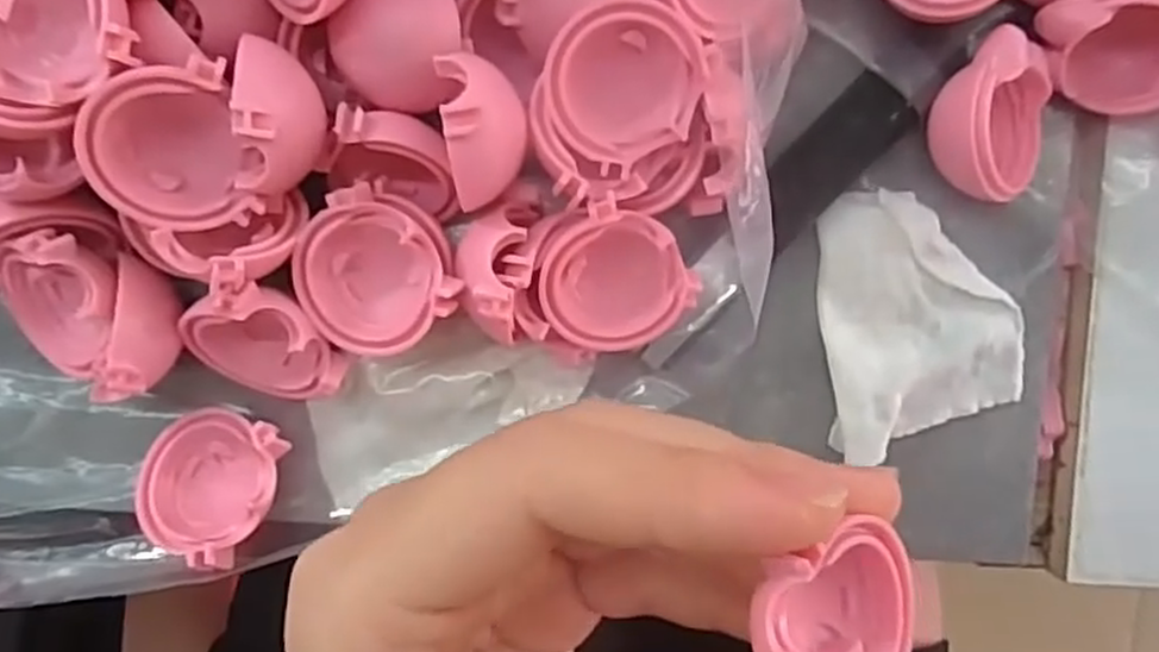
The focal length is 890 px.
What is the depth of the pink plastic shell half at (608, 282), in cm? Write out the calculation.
Edges: (558, 333), (668, 228)
True size ≈ 3.1 cm
Size in pixels = √((668 − 558)² + (333 − 228)²) = 152 px
Depth = focal length × true size / size in pixels = 890 × 3.1 / 152 = 18.2 cm
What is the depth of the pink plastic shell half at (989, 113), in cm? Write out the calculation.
Edges: (1008, 23), (971, 196)
True size ≈ 3.7 cm
Size in pixels = √((1008 − 971)² + (196 − 23)²) = 177 px
Depth = focal length × true size / size in pixels = 890 × 3.7 / 177 = 18.6 cm
